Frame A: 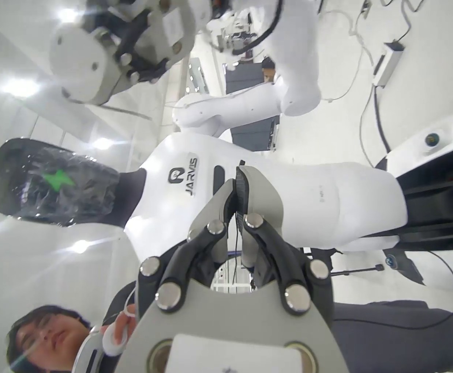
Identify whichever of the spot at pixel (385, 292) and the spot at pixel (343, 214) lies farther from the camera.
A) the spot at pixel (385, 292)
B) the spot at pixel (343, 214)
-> A)
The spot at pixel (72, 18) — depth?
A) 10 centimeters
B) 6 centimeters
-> A)
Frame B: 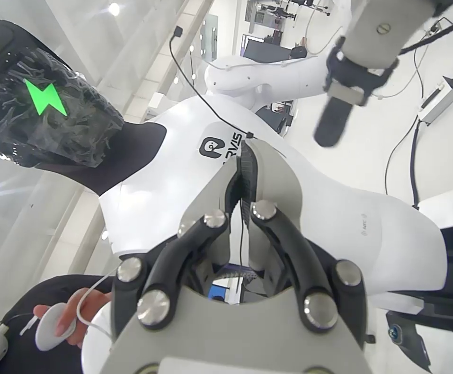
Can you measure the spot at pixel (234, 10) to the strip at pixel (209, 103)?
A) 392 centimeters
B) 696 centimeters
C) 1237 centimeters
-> B)
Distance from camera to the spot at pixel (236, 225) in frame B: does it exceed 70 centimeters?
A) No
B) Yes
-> A)
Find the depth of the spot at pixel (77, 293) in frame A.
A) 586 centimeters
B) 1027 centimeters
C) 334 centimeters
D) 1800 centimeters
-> C)
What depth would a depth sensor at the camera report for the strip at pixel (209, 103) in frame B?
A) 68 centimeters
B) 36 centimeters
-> B)
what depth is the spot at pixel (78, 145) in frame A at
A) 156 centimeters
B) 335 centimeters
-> B)
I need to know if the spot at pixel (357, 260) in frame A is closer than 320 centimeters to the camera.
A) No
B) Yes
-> B)
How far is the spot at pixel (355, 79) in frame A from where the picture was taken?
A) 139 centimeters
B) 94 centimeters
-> A)
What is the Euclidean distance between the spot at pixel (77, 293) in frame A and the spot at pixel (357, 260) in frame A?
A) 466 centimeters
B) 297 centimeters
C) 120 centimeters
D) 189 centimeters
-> A)
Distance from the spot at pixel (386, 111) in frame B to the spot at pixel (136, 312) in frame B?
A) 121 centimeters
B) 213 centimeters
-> B)
